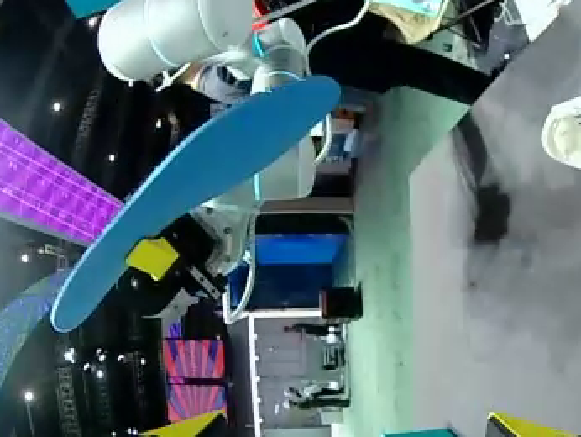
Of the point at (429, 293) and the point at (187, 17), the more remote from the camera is the point at (429, 293).
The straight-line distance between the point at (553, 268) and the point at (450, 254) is 316 mm.
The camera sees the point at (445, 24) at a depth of 1803 mm.
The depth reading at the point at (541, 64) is 347 mm.
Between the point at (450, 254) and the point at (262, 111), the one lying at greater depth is the point at (450, 254).
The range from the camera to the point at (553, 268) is 325 mm.
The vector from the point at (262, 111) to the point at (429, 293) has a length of 674 mm.
